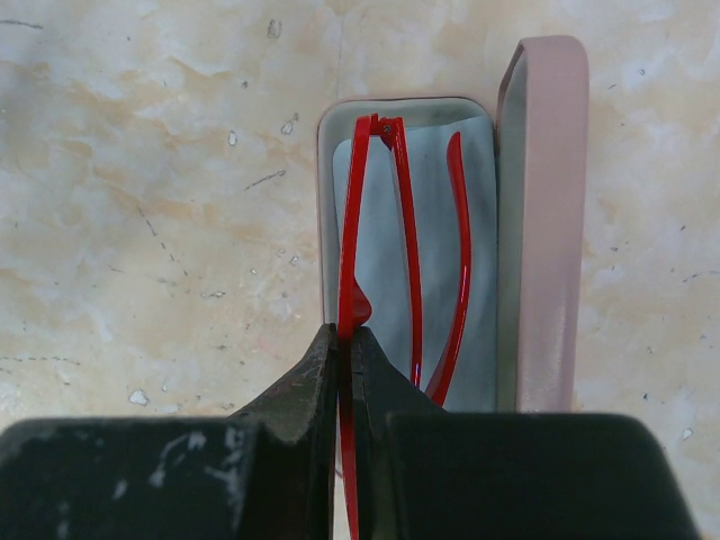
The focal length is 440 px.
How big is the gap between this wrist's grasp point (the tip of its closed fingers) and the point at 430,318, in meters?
0.05

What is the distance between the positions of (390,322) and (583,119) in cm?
11.3

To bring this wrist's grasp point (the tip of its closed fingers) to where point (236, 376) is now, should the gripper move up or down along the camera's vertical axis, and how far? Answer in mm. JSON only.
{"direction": "down", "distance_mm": 28}

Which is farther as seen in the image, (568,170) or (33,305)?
(33,305)

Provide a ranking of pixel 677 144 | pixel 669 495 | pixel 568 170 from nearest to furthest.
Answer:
pixel 669 495
pixel 568 170
pixel 677 144

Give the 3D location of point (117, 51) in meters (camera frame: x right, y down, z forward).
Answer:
(-0.102, -0.094, 0.184)

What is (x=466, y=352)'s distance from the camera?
0.19 meters

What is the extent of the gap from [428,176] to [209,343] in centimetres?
12.3

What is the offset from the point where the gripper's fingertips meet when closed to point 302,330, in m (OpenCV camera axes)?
(-0.022, 0.005, 0.050)

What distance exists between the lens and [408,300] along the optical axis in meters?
0.19

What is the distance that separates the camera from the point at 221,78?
0.602 ft

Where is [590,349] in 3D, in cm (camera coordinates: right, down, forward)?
(10.2, 3.3, 19.4)

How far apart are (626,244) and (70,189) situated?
0.799ft

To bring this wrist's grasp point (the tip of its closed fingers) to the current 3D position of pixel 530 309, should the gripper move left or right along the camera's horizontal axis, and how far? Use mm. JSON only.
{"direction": "right", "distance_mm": 46}

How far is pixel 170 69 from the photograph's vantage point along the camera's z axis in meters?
0.18

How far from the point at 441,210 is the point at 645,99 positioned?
0.305ft

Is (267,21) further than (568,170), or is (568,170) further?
(267,21)

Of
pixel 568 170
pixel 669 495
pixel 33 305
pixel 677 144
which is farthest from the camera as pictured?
pixel 33 305

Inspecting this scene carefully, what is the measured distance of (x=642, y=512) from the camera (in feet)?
0.10

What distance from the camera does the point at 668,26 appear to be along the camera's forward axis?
17.1cm

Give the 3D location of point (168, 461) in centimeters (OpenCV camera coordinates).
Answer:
(-1.4, 1.4, 3.1)

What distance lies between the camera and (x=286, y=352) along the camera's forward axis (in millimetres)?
201

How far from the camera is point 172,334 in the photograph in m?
0.20

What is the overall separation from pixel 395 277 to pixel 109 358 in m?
0.14

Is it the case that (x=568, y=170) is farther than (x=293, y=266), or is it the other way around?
(x=293, y=266)

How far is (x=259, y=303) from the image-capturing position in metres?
0.20

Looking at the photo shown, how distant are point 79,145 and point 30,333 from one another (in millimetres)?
92
